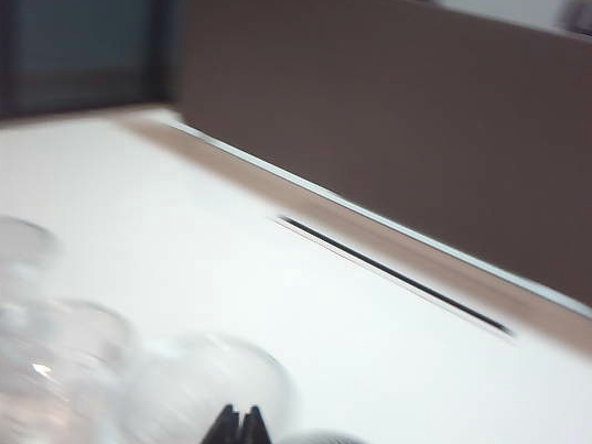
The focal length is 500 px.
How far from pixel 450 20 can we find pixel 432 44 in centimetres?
3.8

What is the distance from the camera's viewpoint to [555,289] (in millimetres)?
723

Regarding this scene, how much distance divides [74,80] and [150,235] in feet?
8.858

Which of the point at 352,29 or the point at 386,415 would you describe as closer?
the point at 386,415

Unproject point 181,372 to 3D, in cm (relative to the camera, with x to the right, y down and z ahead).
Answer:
(-6.4, 8.4, 27.7)

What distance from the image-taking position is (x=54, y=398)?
1.038ft

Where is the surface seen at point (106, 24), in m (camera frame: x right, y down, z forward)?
(-1.122, -1.167, 2.992)

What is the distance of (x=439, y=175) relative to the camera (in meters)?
0.766

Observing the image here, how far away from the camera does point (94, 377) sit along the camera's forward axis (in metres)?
0.314

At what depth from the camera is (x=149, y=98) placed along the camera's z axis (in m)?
3.483

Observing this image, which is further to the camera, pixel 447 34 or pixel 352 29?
pixel 352 29

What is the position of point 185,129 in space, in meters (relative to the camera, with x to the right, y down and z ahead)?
(-0.245, -0.206, 1.118)

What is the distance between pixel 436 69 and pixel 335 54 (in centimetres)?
16.9

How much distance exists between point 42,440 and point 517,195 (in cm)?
63.6

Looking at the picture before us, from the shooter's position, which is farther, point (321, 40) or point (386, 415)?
point (321, 40)

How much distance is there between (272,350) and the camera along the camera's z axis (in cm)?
52.1

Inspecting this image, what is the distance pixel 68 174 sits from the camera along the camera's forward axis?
2.640 feet

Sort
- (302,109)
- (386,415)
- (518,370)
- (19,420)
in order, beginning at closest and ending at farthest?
(19,420), (386,415), (518,370), (302,109)

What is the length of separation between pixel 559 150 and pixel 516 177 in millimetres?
65

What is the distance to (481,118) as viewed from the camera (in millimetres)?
703

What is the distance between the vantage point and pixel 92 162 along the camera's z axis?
86.6 centimetres

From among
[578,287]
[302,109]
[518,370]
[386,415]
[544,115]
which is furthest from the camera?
[302,109]

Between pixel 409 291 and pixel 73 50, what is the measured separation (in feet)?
9.362
